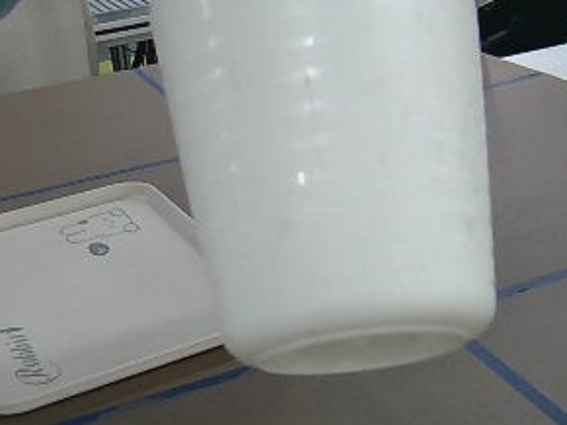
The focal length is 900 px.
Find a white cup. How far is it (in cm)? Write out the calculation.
Location: (314, 28)
Edge pixels: (179, 149), (484, 124)
Apparent size = √((484 − 179)² + (149 − 124)²) = 306 px
Actual size ≈ 7.5 cm
Depth = focal length × actual size ÷ apparent size = 900 × 7.5 ÷ 306 = 22.1 cm
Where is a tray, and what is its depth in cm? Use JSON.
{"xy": [73, 295], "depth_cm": 69.6}
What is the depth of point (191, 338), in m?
0.620
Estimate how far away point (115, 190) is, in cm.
86.5
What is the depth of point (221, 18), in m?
0.211
